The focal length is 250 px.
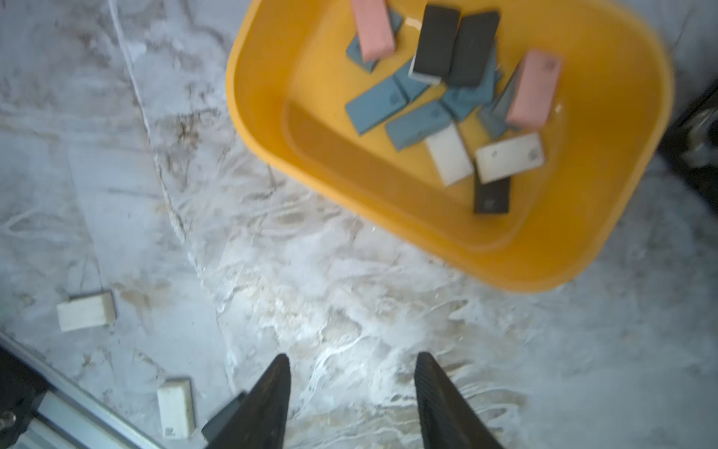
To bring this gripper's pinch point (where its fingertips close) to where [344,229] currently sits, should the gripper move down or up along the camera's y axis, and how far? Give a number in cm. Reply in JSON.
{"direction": "up", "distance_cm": 4.6}

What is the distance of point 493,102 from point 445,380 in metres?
0.19

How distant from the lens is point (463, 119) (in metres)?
0.20

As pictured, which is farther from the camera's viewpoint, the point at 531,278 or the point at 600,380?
the point at 600,380

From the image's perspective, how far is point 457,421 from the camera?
6.4 cm

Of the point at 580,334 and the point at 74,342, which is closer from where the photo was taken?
the point at 580,334

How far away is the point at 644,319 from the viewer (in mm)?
209

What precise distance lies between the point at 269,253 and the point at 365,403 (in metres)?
0.15

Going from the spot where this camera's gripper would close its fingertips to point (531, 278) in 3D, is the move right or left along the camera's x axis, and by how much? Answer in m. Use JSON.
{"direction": "right", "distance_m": 0.106}

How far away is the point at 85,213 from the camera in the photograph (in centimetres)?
23.0

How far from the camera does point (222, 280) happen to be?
0.23 m

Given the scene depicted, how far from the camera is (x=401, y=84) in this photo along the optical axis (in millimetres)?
197

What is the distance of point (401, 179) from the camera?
8.28 inches

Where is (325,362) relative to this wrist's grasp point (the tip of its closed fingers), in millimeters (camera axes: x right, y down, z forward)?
(-26, 64, 129)

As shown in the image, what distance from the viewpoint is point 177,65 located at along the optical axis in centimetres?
22.1

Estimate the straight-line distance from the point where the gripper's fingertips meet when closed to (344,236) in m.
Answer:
0.13

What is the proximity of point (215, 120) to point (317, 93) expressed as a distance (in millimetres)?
92

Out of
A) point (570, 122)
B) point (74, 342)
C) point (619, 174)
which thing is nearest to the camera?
point (619, 174)

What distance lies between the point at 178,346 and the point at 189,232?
0.10 m

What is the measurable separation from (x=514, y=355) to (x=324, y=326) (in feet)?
0.54

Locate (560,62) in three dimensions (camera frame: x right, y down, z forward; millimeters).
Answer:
(142, -103, 173)

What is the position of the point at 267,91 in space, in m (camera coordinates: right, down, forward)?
(-0.064, -0.091, 0.186)

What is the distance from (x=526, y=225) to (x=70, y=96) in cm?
40.7

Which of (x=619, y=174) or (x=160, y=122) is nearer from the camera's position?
(x=619, y=174)

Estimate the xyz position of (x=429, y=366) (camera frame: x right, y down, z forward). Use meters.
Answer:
(0.025, 0.044, 0.084)

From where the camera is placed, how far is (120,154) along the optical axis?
22.6 centimetres

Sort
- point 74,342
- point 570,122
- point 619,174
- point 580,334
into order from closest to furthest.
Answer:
1. point 619,174
2. point 570,122
3. point 580,334
4. point 74,342
